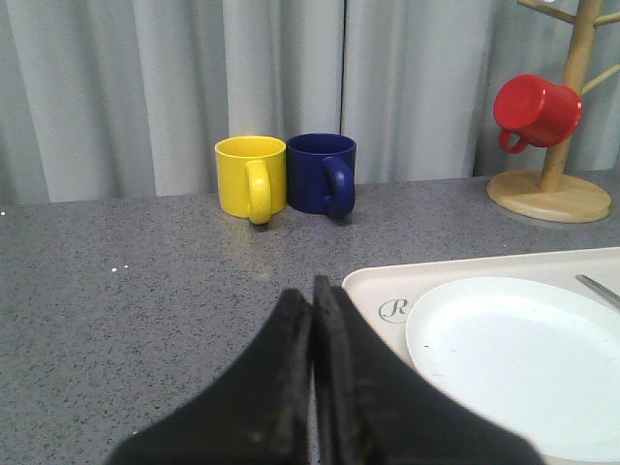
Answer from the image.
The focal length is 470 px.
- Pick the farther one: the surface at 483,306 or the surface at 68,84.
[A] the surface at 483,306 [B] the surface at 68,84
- [B]
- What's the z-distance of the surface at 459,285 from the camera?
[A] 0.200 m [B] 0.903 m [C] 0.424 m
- [C]
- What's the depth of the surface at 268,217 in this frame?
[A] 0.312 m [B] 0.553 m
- [B]
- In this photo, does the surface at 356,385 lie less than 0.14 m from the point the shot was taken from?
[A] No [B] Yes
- [B]
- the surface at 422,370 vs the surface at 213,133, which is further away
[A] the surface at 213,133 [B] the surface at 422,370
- [A]
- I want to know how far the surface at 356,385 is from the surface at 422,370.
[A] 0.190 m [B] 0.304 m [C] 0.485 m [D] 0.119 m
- [B]
